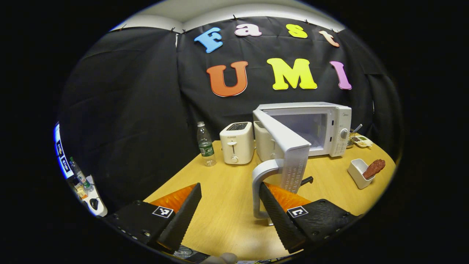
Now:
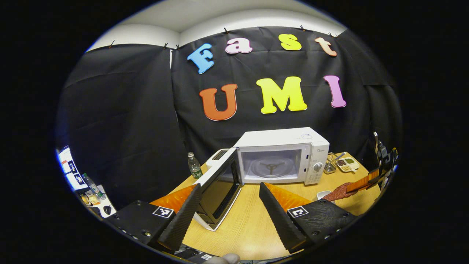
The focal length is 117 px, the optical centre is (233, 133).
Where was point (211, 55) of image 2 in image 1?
[219, 37]
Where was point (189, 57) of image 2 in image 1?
[196, 39]
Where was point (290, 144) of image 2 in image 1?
[315, 107]
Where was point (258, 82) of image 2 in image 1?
[268, 60]
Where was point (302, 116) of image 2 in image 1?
[312, 95]
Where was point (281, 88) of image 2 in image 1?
[291, 67]
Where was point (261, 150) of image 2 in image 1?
[288, 112]
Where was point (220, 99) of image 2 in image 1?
[229, 75]
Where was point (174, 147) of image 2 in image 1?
[176, 128]
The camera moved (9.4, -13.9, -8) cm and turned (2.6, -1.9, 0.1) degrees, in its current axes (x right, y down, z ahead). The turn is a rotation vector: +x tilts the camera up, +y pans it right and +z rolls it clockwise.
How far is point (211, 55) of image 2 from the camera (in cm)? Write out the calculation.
In image 1: (219, 37)
Lens distortion: too large to triangulate
Depth by eye ≈ 77.2 cm
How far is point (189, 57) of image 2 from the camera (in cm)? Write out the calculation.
In image 1: (196, 39)
Lens distortion: too large to triangulate
Depth by eye ≈ 80.2 cm
